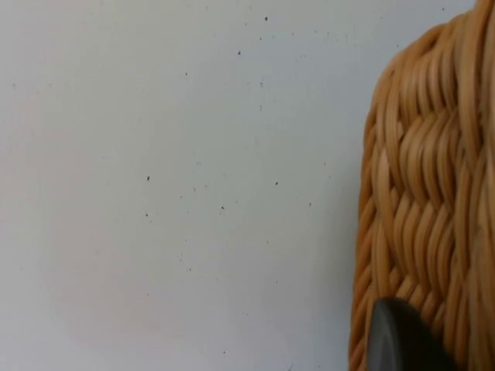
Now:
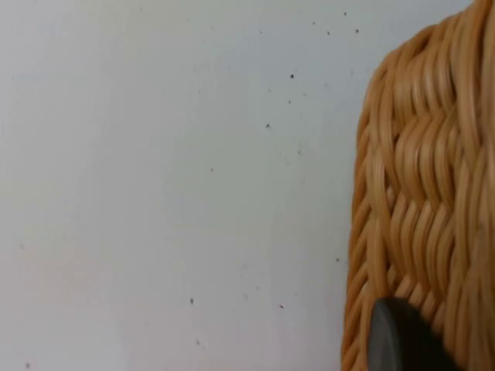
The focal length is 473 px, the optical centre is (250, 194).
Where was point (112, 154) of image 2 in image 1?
[107, 45]
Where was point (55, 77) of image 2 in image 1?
out of view
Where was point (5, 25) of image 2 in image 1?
out of view
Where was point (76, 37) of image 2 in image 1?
out of view
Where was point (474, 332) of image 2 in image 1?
on the gripper
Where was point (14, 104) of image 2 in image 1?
out of view
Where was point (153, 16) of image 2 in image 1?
out of view
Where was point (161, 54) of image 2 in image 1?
out of view
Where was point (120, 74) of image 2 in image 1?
out of view
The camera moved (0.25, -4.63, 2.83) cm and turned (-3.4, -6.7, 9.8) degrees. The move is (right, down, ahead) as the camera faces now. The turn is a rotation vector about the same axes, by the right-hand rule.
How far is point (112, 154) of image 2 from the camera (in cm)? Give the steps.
Match in image 1: (107, 45)
Lens distortion: small
With the camera's turn undone = (107, 45) rotated by (3.4, 6.7, -9.8) degrees = (138, 41)
Disparity in y = 41 - 154 = -113 px
Pixels from centre = 41 - 194 = -153 px
Depth = (focal length * move down - pixels from centre * move ahead) / disparity = (473 * (-4.63) - (-153) * 2.83) / (-113) = (-2189.99 - (-432.99)) / (-113) = -1757 / (-113) = 15.5 cm
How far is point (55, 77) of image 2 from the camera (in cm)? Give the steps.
Match in image 1: out of view, so can't triangulate
Depth ~ 14.9 cm
